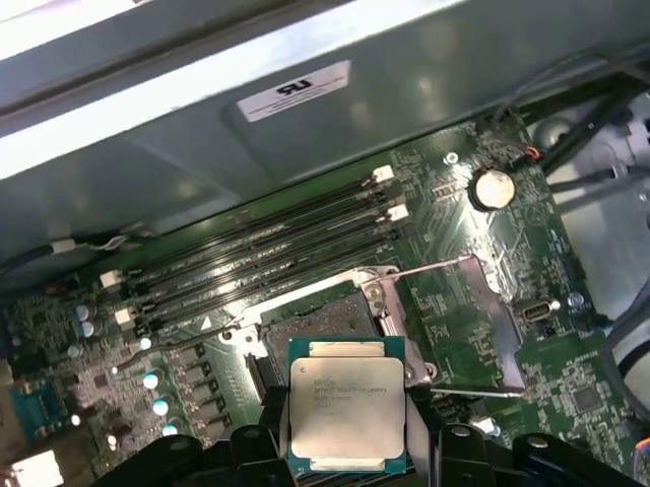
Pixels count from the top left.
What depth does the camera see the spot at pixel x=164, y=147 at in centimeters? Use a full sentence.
The spot at pixel x=164, y=147 appears at a camera distance of 11.1 cm.

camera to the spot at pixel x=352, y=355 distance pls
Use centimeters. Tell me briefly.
The spot at pixel x=352, y=355 sits 15.5 cm from the camera.

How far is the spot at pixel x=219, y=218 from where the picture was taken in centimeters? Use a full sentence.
The z-distance from the camera to the spot at pixel x=219, y=218 is 21.7 cm.

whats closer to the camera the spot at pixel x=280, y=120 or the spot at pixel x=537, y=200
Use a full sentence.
The spot at pixel x=280, y=120 and the spot at pixel x=537, y=200 differ in depth, and the closer of them is the spot at pixel x=280, y=120.

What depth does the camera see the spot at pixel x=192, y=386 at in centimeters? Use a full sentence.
The range from the camera to the spot at pixel x=192, y=386 is 21.7 cm.

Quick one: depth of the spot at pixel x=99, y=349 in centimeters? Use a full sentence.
The spot at pixel x=99, y=349 appears at a camera distance of 21.9 cm.

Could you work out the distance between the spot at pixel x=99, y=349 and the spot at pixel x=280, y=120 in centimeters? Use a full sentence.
The vector from the spot at pixel x=99, y=349 to the spot at pixel x=280, y=120 has a length of 17.4 cm.

